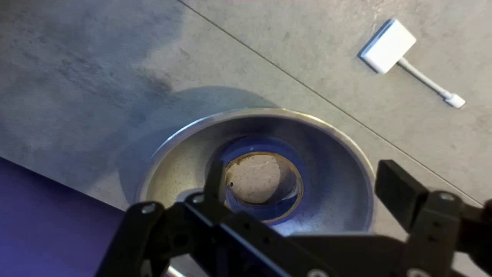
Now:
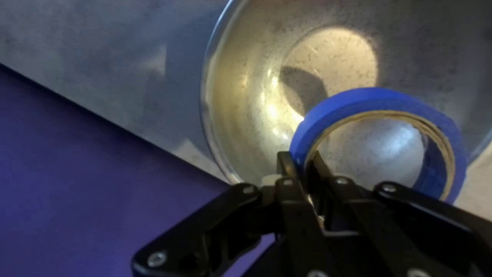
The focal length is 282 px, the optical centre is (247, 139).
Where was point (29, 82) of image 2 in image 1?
[36, 176]
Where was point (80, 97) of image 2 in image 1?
[79, 186]
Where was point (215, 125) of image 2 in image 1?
hidden
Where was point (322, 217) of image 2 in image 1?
on the gripper
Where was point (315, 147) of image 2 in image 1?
moved
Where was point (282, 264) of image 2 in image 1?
on the gripper
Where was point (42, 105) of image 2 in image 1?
[47, 195]
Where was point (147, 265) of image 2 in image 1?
on the gripper
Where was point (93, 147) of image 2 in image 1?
[90, 229]
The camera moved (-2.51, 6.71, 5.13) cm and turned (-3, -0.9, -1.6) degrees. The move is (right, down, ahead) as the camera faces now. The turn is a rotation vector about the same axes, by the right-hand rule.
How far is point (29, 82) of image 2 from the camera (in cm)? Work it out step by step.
Match in image 1: (36, 176)
Lens distortion: small
With the camera's turn undone = (36, 176) rotated by (3, 0.9, 1.6) degrees = (43, 155)
Shift in y = 155 - 82 = 73 px
Pixels from centre = 155 - 139 = 16 px
Depth = (focal length × move down - pixels from centre × move ahead) / shift = (282 × 6.71 - 16 × 5.13) / 73 = (1892.22 - 82.08) / 73 = 1810.14 / 73 = 24.8 cm
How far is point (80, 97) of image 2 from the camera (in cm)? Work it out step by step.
Match in image 1: (79, 186)
Lens distortion: small
With the camera's turn undone = (79, 186) rotated by (3, 0.9, 1.6) degrees = (85, 166)
Shift in y = 166 - 97 = 69 px
Pixels from centre = 166 - 139 = 27 px
Depth = (focal length × move down - pixels from centre × move ahead) / shift = (282 × 6.71 - 27 × 5.13) / 69 = (1892.22 - 138.51) / 69 = 1753.71 / 69 = 25.4 cm
